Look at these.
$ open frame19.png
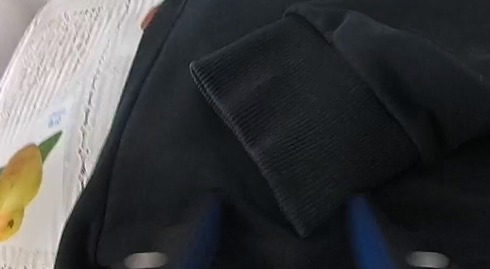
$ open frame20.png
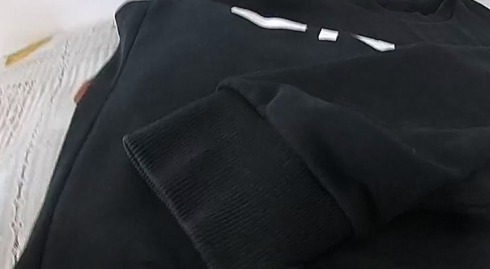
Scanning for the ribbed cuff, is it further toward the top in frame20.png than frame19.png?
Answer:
no
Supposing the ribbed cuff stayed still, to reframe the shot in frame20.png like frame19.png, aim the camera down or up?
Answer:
down
